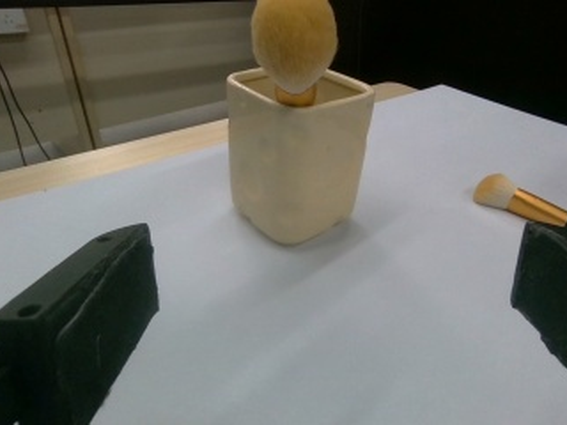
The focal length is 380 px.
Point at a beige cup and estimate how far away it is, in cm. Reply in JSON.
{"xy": [296, 146], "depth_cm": 23.2}
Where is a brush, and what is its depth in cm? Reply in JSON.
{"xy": [295, 27], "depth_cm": 16.8}
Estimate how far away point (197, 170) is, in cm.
36.7
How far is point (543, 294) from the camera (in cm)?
7.7
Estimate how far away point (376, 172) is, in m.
0.389
